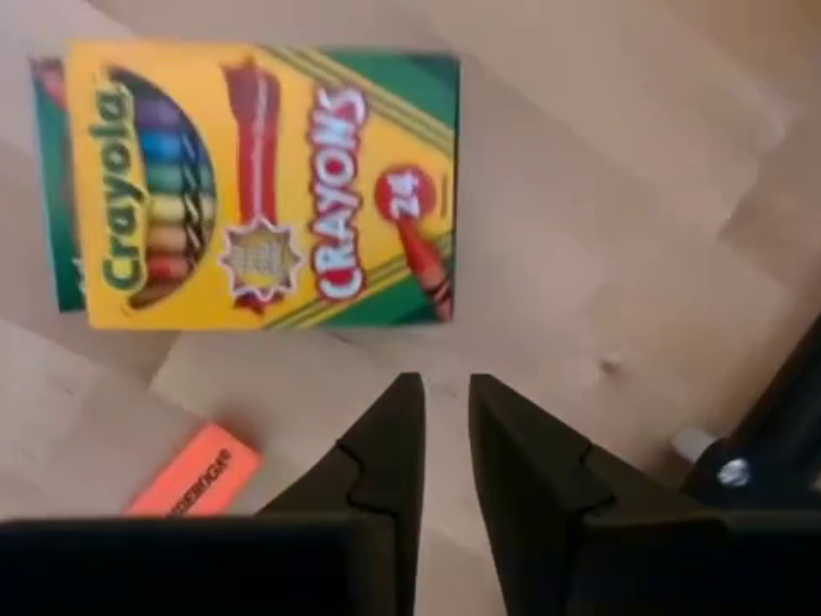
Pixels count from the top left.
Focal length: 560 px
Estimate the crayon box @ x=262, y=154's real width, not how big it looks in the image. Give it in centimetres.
about 9.4 cm
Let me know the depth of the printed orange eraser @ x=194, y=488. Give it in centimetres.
about 17.2 cm
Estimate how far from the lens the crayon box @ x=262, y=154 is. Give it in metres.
about 0.137 m
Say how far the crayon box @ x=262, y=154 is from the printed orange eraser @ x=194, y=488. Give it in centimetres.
about 10.5 cm
